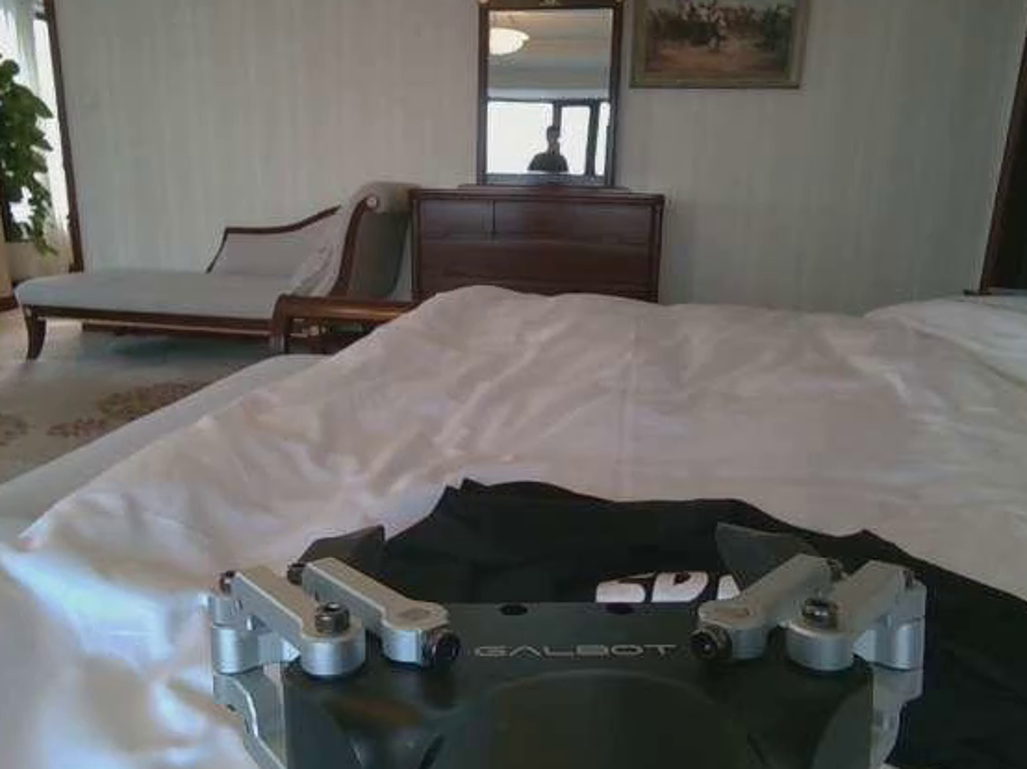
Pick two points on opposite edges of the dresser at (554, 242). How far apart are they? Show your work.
Actual size ≈ 110.7 cm
Opposite edges: (414, 242), (659, 242)
Size in the image = 659 - 414 = 245 px
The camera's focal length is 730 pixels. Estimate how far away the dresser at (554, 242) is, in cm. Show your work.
Distance = focal length · actual size / size in the image = 730 · 110.7 / 245 = 329.8 cm
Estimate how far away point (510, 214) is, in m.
3.269
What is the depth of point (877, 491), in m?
0.709
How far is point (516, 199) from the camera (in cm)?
325.0
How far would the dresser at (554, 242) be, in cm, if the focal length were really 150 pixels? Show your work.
Distance = focal length · actual size / size in the image = 150 · 110.7 / 245 = 67.8 cm
